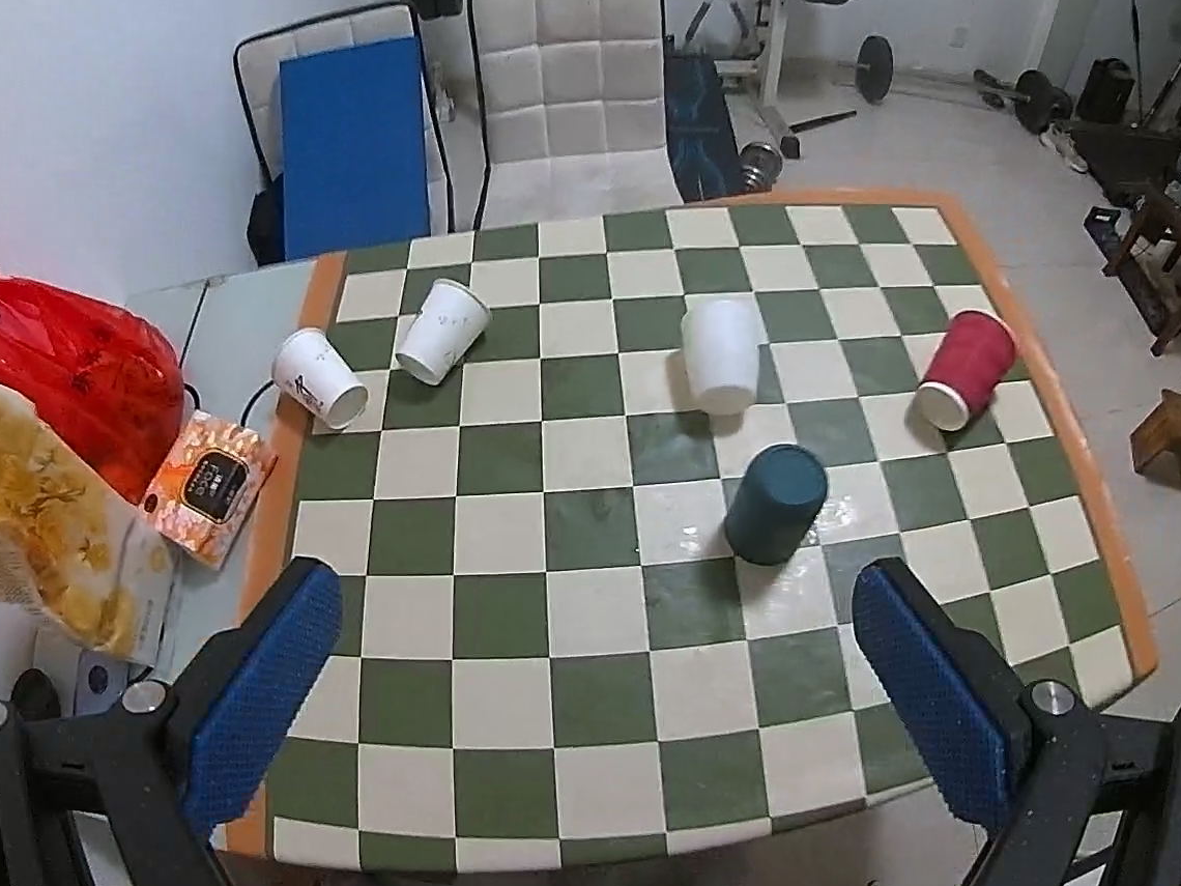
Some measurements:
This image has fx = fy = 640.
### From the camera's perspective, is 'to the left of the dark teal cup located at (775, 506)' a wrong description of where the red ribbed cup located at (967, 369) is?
Yes

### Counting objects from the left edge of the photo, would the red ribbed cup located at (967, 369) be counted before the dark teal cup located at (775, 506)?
No

